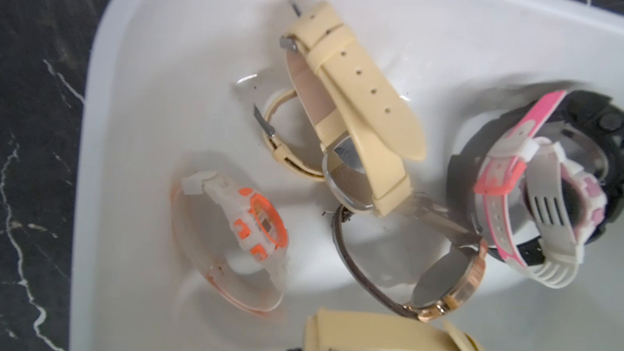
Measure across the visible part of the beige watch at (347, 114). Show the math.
Real size ≈ 7.1 cm
Opposite edges: (290, 28), (404, 199)
Apparent size = √((404 - 290)² + (199 - 28)²) = 206 px
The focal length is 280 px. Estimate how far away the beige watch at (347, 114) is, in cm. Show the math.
Depth = focal length · real size / apparent size = 280 · 7.1 / 206 = 9.7 cm
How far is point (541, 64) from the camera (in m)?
0.111
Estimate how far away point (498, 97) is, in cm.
13.4
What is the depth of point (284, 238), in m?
0.120
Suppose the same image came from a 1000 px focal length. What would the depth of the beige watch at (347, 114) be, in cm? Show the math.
Depth = focal length · real size / apparent size = 1000 · 7.1 / 206 = 34.5 cm
